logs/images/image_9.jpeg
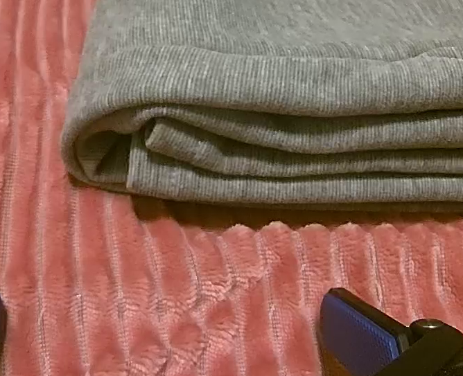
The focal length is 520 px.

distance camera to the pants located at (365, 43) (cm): 18.6
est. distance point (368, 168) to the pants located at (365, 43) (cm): 4.8
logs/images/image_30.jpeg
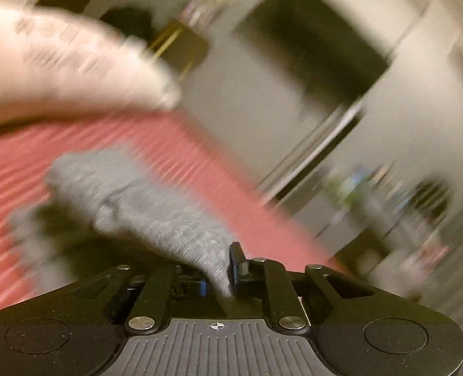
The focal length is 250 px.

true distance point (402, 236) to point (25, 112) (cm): 190.3
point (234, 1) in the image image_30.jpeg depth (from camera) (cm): 156.1
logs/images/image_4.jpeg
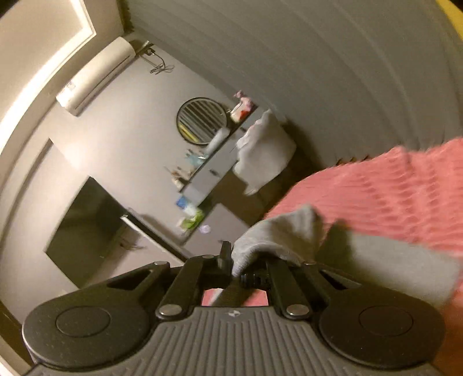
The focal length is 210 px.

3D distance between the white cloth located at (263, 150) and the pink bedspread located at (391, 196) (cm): 109.9
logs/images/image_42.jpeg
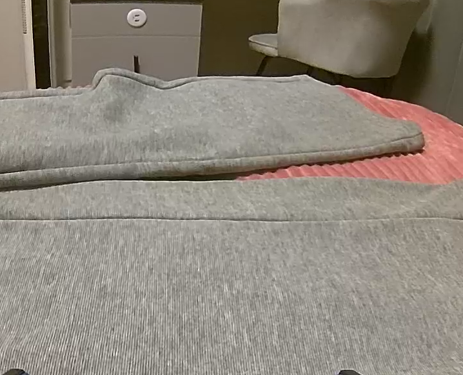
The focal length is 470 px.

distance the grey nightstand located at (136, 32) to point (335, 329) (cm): 138.3
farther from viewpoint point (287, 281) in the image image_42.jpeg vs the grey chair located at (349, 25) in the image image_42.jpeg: grey chair located at (349, 25) in the image image_42.jpeg
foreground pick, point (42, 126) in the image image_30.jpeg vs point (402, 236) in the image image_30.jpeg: point (42, 126) in the image image_30.jpeg
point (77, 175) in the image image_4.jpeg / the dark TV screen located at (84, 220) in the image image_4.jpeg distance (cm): 43.8
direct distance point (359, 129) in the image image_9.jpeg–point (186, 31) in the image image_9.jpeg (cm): 6.9
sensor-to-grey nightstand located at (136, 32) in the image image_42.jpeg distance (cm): 146.1
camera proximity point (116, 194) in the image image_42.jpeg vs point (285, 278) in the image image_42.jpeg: point (285, 278) in the image image_42.jpeg
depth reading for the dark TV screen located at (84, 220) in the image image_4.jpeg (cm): 164.6
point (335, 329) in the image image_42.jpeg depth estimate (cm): 25.3
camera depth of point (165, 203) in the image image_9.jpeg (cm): 19.3
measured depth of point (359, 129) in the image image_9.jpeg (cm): 17.2
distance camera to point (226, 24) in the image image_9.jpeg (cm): 18.5
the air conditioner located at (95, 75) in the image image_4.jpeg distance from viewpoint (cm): 151.9
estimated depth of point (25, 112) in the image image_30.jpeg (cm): 20.5
